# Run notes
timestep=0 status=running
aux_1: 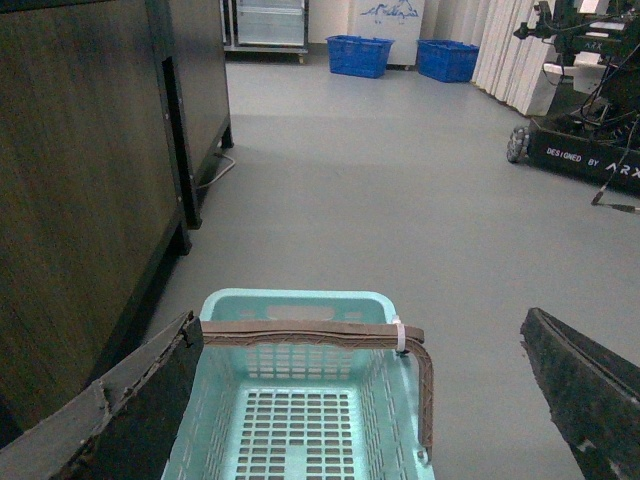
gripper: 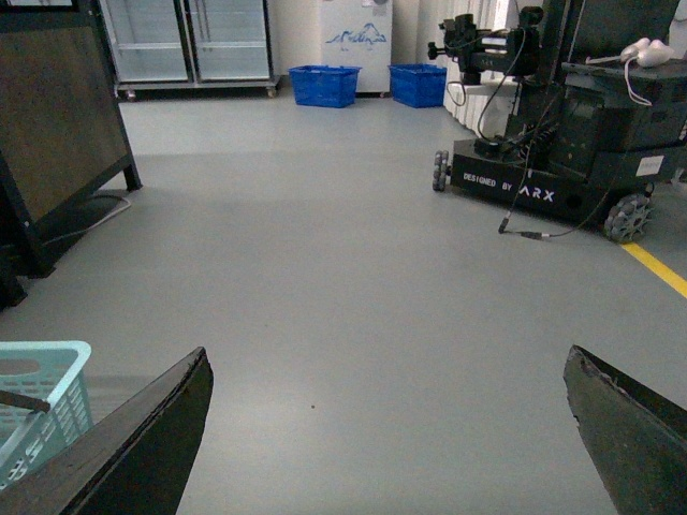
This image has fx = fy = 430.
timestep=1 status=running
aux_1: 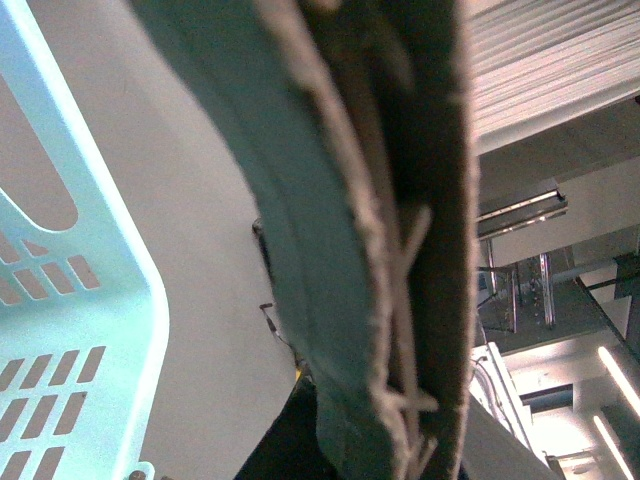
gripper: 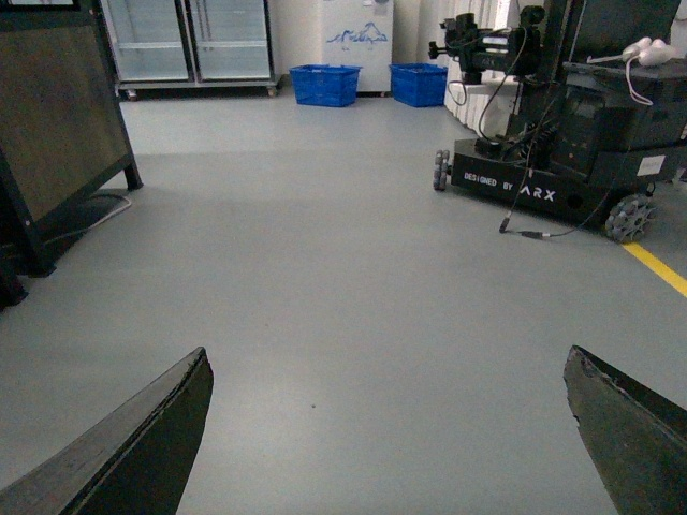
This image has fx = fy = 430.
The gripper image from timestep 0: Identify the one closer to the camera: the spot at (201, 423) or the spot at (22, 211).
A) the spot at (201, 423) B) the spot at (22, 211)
A
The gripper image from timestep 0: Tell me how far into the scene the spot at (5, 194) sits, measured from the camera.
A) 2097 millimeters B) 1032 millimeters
B
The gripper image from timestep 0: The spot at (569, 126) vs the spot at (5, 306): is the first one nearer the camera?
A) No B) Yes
A
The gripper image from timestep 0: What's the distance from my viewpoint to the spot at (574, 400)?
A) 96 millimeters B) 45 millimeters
A
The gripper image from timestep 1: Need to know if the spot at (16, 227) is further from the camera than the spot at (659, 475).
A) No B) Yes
B
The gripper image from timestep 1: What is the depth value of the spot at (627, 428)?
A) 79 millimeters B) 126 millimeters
A
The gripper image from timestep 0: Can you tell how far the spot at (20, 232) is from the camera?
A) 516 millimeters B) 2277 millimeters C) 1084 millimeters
C
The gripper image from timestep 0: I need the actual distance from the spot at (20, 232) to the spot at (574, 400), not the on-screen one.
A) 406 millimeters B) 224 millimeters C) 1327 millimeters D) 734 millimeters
C
